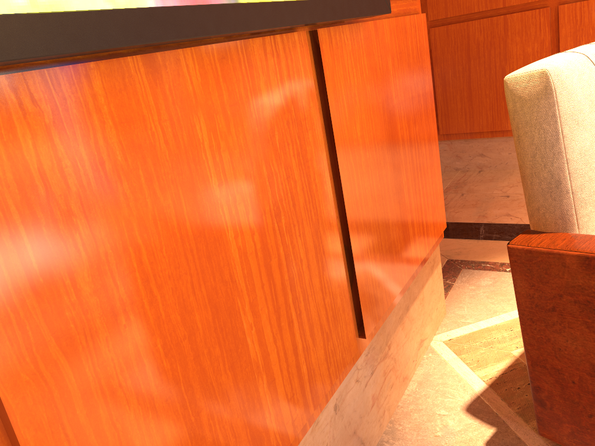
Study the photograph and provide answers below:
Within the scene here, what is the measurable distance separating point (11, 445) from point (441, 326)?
1644 millimetres

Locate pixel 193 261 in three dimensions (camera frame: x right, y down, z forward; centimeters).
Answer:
(-16, 9, 77)

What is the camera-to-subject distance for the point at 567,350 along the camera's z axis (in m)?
1.18

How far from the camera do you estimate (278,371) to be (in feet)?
3.15

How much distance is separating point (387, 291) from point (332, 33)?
70 centimetres

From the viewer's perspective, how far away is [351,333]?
1.22 metres

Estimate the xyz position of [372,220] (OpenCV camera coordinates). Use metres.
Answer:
(0.19, 0.05, 1.32)

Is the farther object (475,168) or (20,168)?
(475,168)

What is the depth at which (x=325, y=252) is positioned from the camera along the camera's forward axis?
1112 mm

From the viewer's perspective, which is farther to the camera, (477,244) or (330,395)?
(477,244)

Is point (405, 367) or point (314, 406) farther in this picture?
point (405, 367)

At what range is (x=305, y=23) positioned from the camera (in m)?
0.90

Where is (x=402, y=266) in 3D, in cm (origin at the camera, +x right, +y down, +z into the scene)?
(31, 19, 151)

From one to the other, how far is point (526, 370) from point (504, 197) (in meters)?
1.70

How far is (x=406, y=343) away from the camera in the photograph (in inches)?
64.7

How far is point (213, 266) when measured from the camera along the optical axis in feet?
2.64

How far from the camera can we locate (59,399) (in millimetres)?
584

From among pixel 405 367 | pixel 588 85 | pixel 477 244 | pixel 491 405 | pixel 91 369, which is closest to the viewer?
pixel 91 369

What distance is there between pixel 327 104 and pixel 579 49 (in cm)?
66

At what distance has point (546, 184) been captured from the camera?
119 centimetres

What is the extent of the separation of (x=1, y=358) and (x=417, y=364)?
4.76ft

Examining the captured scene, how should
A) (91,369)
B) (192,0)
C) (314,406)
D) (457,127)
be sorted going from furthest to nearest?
(457,127) > (314,406) > (192,0) > (91,369)

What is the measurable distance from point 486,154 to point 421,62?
7.49 feet
